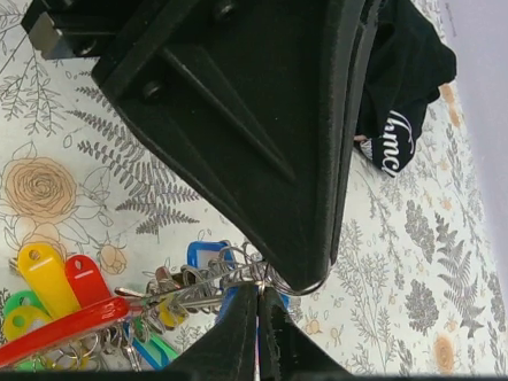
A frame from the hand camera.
In this wrist photo, which way must the red tag seen at (84, 275) be shifted sideways to sit at the horizontal centre?
right
Which way must the yellow tag seen at (40, 264) move, left or right in the image, to line up with the gripper?
right
